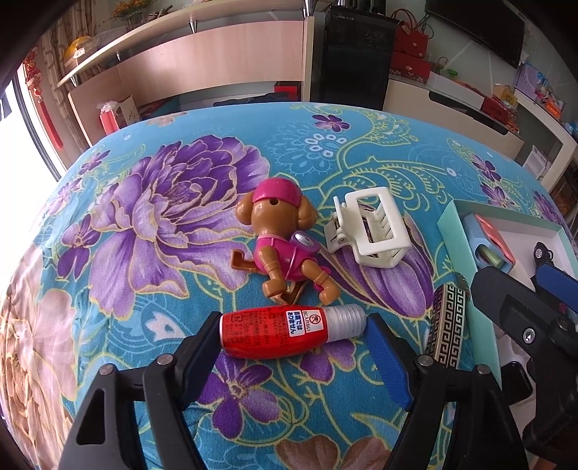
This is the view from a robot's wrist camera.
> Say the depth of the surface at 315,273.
About 11.9 cm.
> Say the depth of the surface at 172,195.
About 17.5 cm.
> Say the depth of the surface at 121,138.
About 25.0 cm.
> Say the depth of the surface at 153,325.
About 11.5 cm.
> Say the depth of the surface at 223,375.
About 10.2 cm.
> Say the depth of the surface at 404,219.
About 16.5 cm.
